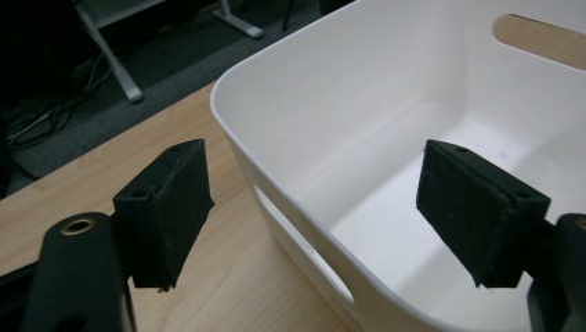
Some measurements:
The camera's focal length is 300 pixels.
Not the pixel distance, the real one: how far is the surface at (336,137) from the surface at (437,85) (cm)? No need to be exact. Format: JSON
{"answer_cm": 13}
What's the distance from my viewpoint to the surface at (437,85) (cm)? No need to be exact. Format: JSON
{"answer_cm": 32}
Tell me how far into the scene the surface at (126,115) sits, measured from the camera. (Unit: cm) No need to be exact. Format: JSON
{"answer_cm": 150}
